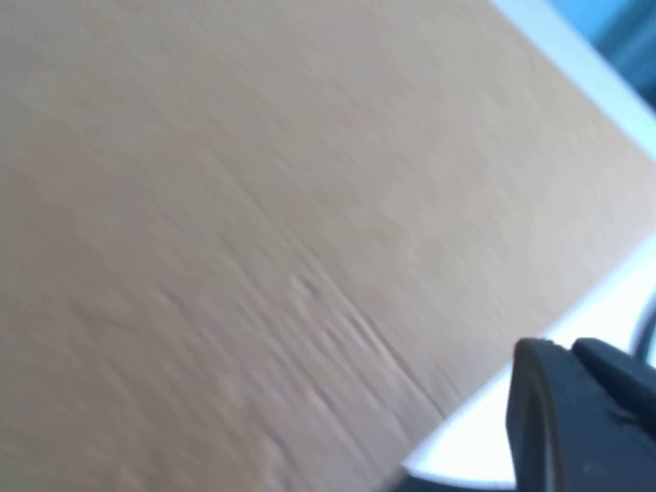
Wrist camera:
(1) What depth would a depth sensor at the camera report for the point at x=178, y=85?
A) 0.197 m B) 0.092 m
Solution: A
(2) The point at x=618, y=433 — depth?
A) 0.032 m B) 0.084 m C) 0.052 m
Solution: B
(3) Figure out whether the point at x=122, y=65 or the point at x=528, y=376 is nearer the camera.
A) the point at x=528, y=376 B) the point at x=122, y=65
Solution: A
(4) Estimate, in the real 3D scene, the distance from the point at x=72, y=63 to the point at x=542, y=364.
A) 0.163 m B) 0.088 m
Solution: A
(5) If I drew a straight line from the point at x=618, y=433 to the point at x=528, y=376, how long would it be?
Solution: 0.022 m
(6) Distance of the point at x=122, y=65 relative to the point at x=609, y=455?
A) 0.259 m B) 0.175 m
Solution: B
